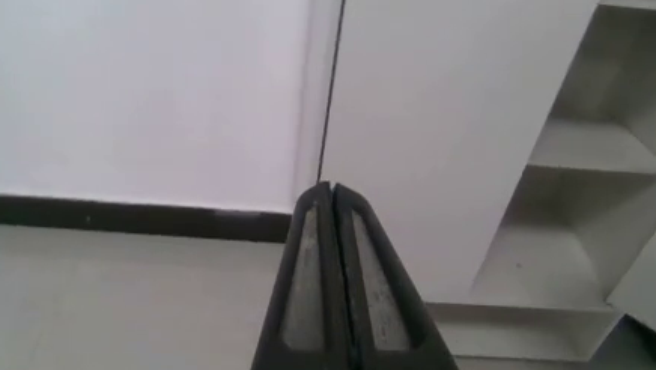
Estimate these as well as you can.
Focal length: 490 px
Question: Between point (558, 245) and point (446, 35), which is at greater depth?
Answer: Point (558, 245)

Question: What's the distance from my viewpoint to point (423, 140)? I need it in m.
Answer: 0.518 m

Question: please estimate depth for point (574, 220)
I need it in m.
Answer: 0.814 m

